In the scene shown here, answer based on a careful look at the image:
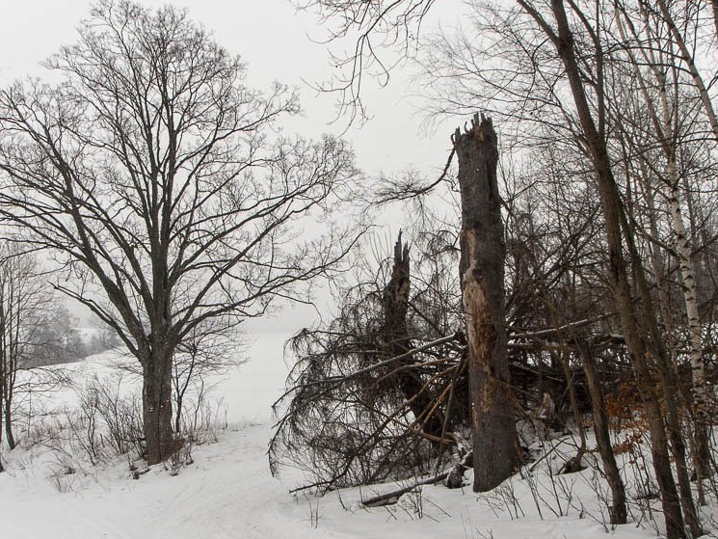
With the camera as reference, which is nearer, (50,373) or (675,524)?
(675,524)

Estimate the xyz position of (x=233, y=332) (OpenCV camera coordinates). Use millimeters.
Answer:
(-5183, 2616, 24453)

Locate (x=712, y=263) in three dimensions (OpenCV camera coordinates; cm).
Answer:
(678, -7, 1197)

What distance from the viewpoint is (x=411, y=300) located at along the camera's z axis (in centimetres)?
1088

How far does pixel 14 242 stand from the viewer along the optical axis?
1619cm

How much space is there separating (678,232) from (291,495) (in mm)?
7078

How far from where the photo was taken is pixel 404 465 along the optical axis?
919 centimetres

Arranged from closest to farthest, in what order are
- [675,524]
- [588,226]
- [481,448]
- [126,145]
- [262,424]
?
[675,524]
[481,448]
[588,226]
[126,145]
[262,424]

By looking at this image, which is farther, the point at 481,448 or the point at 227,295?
the point at 227,295

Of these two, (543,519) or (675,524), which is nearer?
(675,524)

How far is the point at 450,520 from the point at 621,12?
17.8 feet

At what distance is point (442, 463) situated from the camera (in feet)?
29.9

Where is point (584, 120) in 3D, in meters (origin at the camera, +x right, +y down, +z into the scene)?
(1.84, -1.21, 5.15)

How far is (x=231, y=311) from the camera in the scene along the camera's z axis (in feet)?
58.1

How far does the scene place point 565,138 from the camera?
812cm

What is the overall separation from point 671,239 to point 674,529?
4936 millimetres

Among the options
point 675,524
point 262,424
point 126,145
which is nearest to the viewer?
point 675,524

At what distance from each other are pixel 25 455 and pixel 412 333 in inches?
699

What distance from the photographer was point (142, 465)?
54.2ft

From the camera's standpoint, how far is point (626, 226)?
16.9ft

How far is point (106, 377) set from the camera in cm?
3076

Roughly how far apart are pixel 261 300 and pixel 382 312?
777 centimetres

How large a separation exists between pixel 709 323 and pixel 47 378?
2884cm
